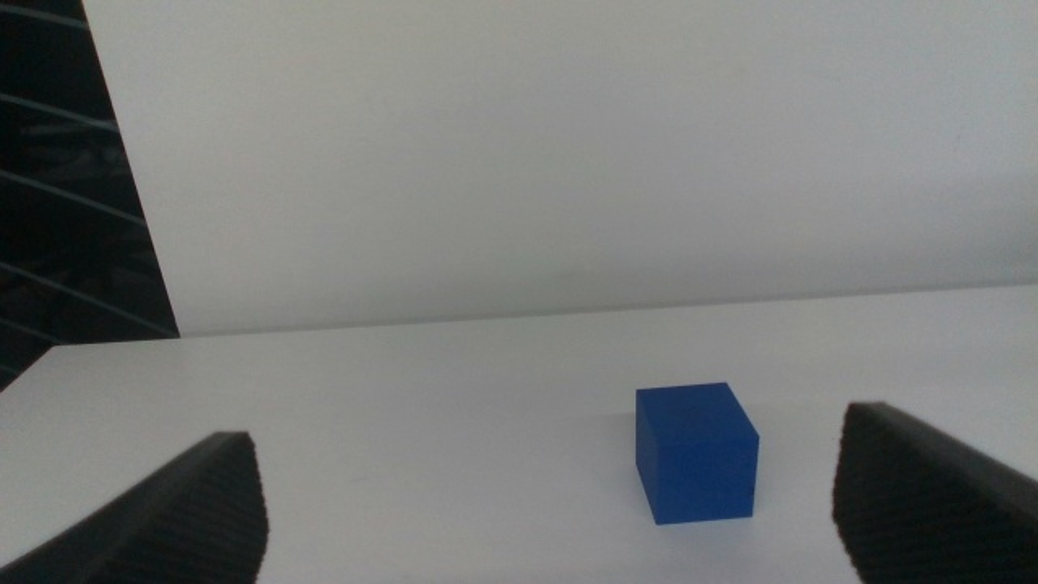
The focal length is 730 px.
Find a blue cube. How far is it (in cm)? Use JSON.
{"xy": [696, 451], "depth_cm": 35.6}
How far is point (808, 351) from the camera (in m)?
0.53
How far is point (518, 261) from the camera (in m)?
0.62
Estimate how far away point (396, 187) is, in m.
0.59
